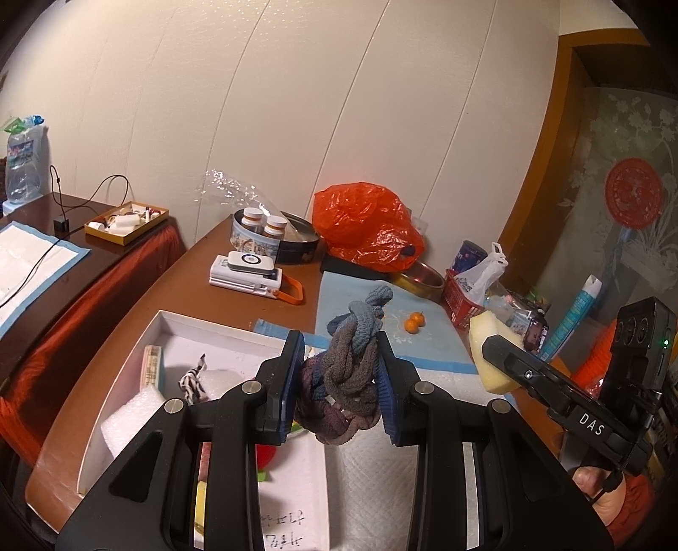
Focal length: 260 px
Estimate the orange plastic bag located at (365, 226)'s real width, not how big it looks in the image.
Approx. 244 mm
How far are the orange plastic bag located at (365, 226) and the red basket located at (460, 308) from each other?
Approx. 350 mm
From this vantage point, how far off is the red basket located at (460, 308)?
Approx. 672 mm
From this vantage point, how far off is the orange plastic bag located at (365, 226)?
Approx. 670 mm
